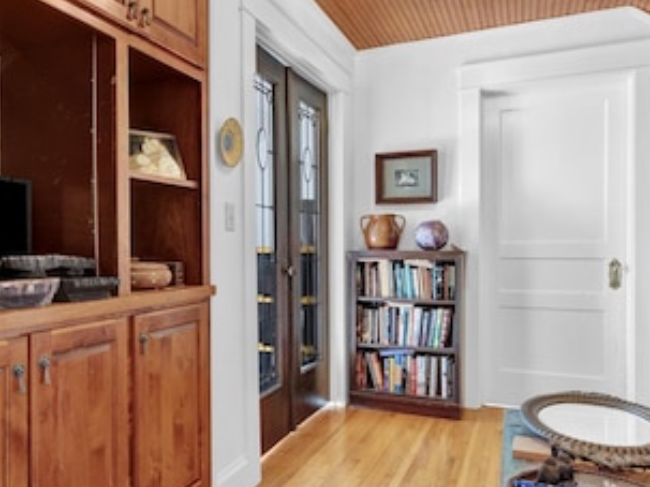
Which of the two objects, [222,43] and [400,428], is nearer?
[222,43]

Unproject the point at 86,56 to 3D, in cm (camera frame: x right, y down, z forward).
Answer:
(-76, -59, 171)

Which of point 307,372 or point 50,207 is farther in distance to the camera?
point 307,372

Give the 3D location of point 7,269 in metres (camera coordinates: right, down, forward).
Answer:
(-0.87, 0.07, 1.44)

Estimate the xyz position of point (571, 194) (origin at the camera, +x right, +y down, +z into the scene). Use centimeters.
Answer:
(157, -32, 381)

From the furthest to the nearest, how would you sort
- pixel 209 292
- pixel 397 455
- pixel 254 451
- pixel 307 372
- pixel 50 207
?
pixel 307 372 > pixel 397 455 > pixel 254 451 > pixel 209 292 > pixel 50 207

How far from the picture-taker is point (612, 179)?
3.72 metres

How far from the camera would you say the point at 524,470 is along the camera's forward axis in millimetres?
1619

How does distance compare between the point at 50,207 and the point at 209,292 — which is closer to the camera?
the point at 50,207

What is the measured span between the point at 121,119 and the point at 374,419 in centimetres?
263

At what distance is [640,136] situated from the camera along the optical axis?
3.61m

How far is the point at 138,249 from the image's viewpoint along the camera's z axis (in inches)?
88.0

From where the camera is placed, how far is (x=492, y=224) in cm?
396

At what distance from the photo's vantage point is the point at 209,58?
2.24 m

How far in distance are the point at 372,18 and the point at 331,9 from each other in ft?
0.97

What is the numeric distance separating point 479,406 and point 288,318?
1.54 m

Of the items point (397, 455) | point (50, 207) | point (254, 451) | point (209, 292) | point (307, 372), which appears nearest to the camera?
point (50, 207)

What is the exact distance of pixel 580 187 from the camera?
3790mm

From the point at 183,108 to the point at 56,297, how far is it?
0.95 m

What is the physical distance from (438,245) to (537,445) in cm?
202

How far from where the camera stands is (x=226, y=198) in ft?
7.69

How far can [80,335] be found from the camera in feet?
5.02

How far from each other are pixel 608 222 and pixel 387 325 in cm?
153
